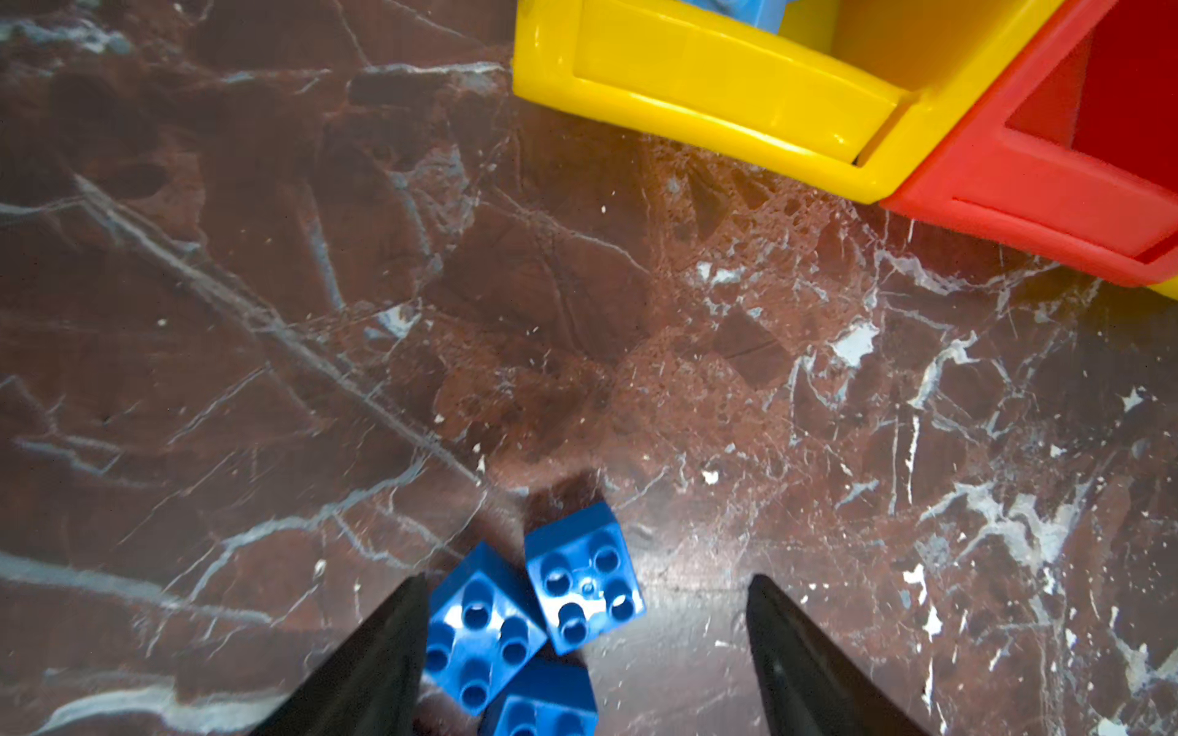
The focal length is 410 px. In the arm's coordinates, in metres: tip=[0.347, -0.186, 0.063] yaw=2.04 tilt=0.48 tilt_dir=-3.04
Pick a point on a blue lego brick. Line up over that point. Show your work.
Blue lego brick: at (578, 558)
Where the gripper would land: (559, 530)
Offset right in the picture ≈ 0.006 m
Offset up in the picture ≈ -0.006 m
Picture right, in the arm's axes = (cos(yaw), sin(yaw)) = (cos(2.04), sin(2.04)) = (-0.452, 0.892)
Picture up, in the arm's axes = (-sin(yaw), cos(yaw)) = (-0.892, -0.452)
Move = offset right × picture right + offset up × picture up = 0.006 × (-0.452, 0.892) + (-0.006) × (-0.892, -0.452) = (0.003, 0.008) m
New position = tip + move = (0.347, -0.186) + (0.003, 0.008) = (0.350, -0.178) m
Length of the move = √(0.003² + 0.008²) = 0.009 m
Lined up before moving (within 0.02 m)? 0.009 < 0.02, so yes
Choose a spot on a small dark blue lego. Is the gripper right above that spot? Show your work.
Small dark blue lego: at (546, 703)
Where the gripper would land: (559, 530)
Offset right in the picture ≈ -0.005 m
Offset up in the picture ≈ -0.049 m
Picture right, in the arm's axes = (cos(yaw), sin(yaw)) = (cos(2.04), sin(2.04)) = (-0.452, 0.892)
Picture up, in the arm's axes = (-sin(yaw), cos(yaw)) = (-0.892, -0.452)
Move = offset right × picture right + offset up × picture up = -0.005 × (-0.452, 0.892) + (-0.049) × (-0.892, -0.452) = (0.046, 0.018) m
New position = tip + move = (0.347, -0.186) + (0.046, 0.018) = (0.393, -0.168) m
Length of the move = √(0.046² + 0.018²) = 0.049 m
Lined up (within 0.02 m)? 0.049 ≥ 0.02, so no
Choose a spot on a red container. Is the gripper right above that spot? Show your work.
Red container: at (1049, 175)
Where the gripper would land: (559, 530)
Offset right in the picture ≈ 0.147 m
Offset up in the picture ≈ 0.106 m
Picture right, in the arm's axes = (cos(yaw), sin(yaw)) = (cos(2.04), sin(2.04)) = (-0.452, 0.892)
Picture up, in the arm's axes = (-sin(yaw), cos(yaw)) = (-0.892, -0.452)
Move = offset right × picture right + offset up × picture up = 0.147 × (-0.452, 0.892) + 0.106 × (-0.892, -0.452) = (-0.161, 0.083) m
New position = tip + move = (0.347, -0.186) + (-0.161, 0.083) = (0.186, -0.103) m
Length of the move = √((-0.161)² + 0.083²) = 0.181 m
Lined up (within 0.02 m)? 0.181 ≥ 0.02, so no
